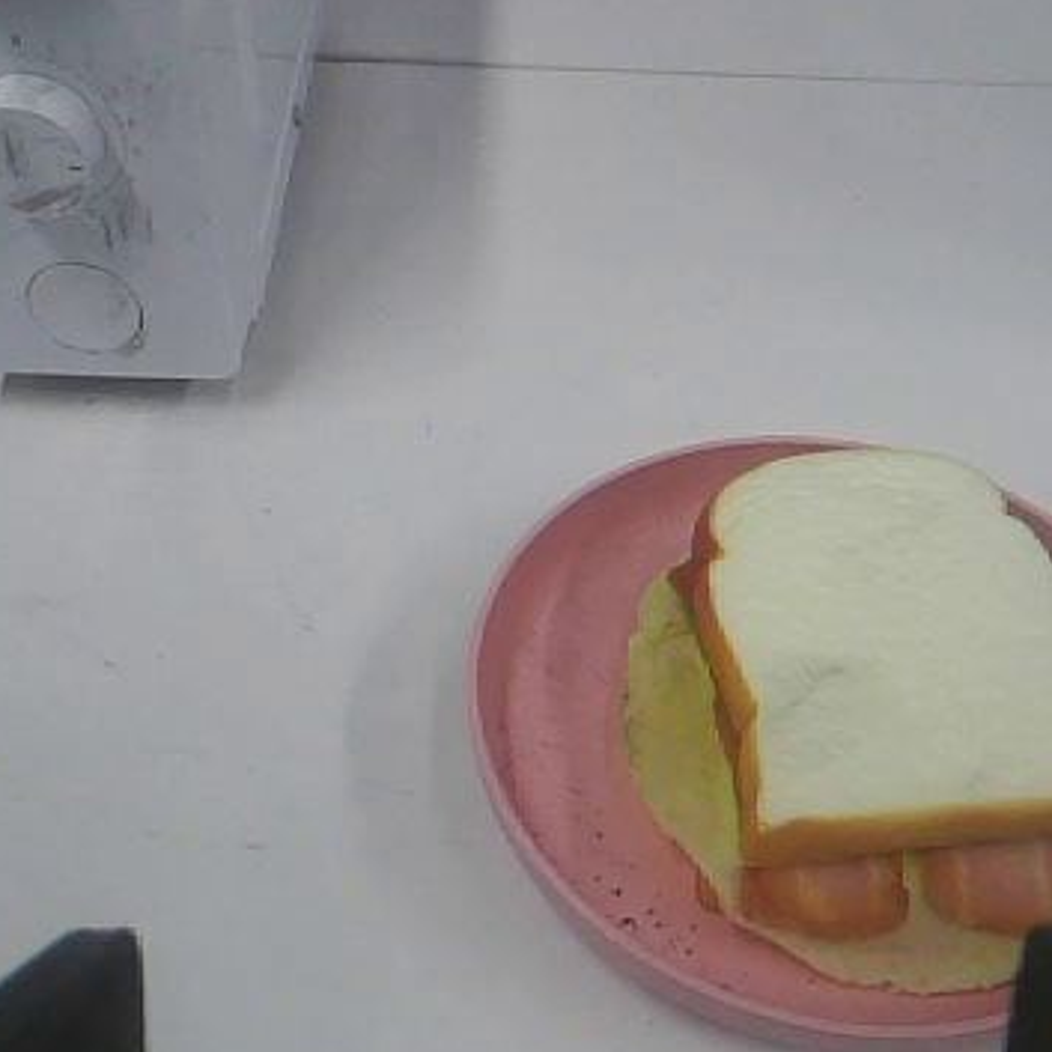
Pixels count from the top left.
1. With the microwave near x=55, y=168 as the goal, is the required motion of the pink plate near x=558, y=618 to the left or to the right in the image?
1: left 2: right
1
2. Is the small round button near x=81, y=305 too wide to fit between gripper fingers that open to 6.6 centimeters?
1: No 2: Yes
1
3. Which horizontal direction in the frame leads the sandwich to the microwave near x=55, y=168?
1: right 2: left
2
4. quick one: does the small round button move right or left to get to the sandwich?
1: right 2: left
1
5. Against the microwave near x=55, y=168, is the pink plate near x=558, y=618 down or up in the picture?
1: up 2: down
2
